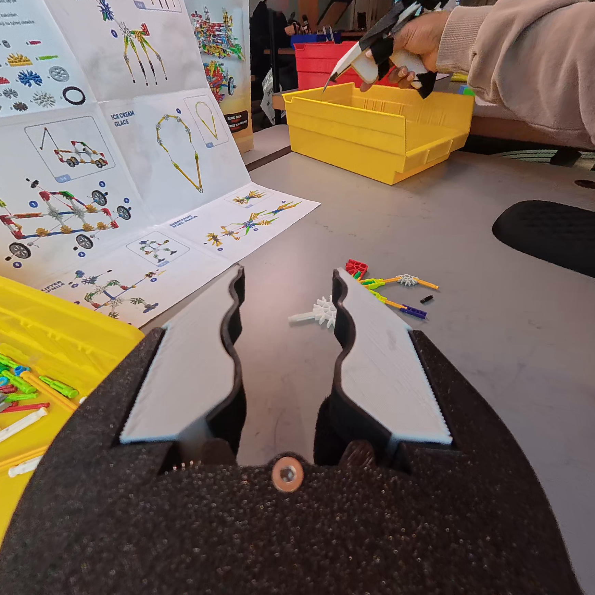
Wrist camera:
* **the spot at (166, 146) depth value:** 37.4 cm
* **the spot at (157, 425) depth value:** 6.3 cm
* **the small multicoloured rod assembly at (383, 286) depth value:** 29.1 cm
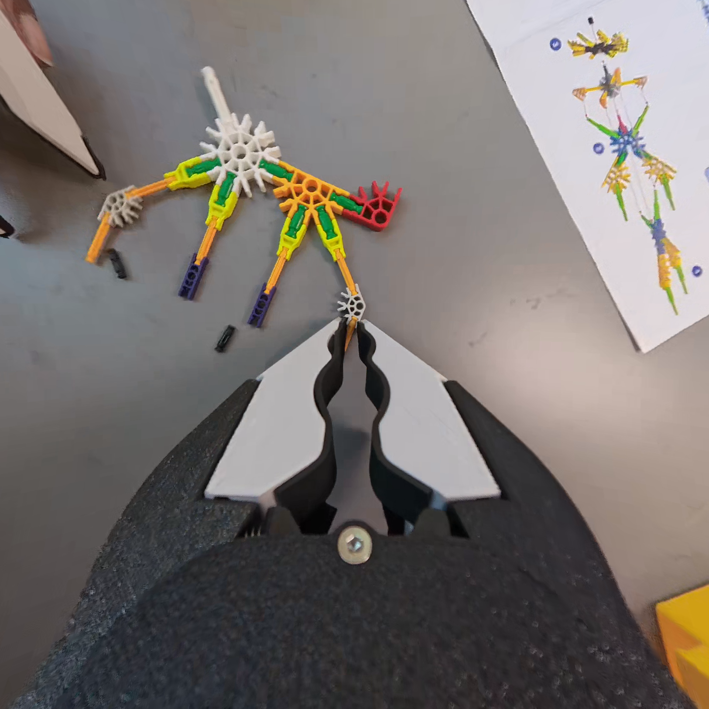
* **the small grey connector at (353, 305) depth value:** 15.4 cm
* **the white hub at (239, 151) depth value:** 15.0 cm
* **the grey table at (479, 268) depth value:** 16.3 cm
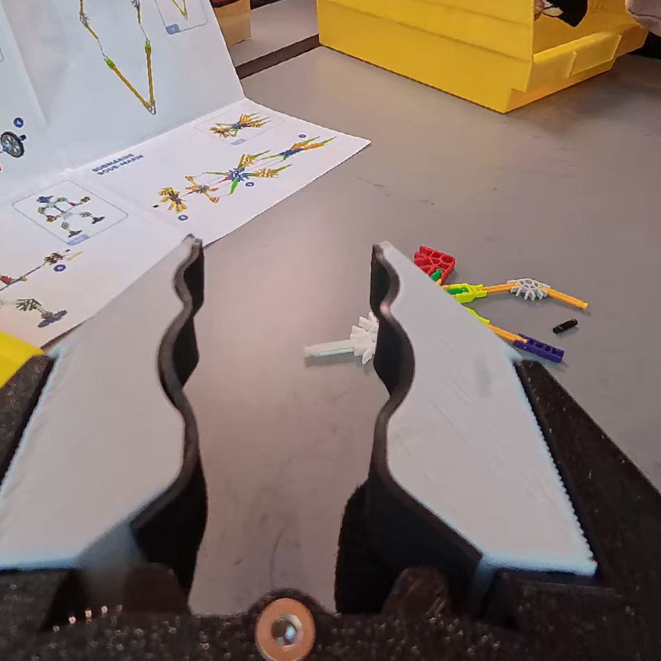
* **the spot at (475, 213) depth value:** 36.1 cm
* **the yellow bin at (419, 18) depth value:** 48.3 cm
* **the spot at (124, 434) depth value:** 7.8 cm
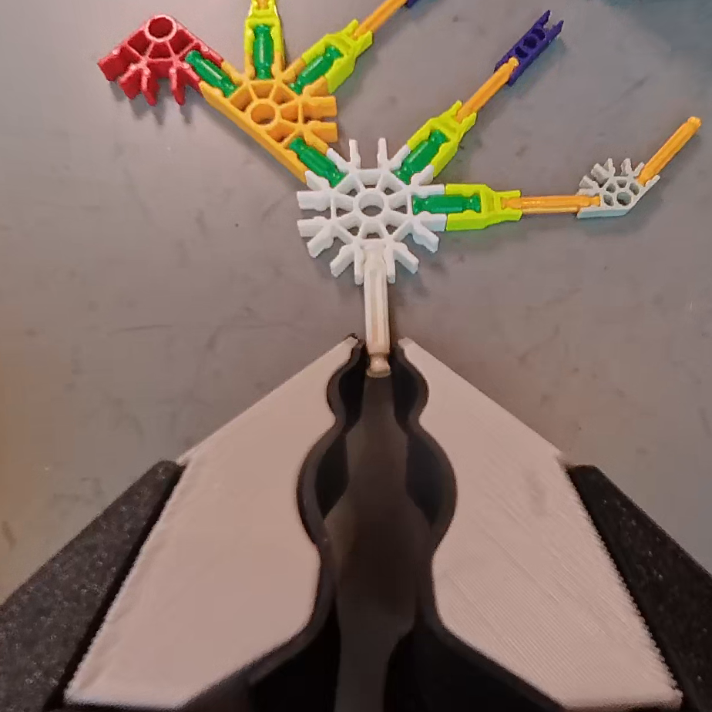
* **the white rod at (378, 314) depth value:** 15.3 cm
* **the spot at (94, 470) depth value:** 15.1 cm
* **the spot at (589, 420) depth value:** 14.9 cm
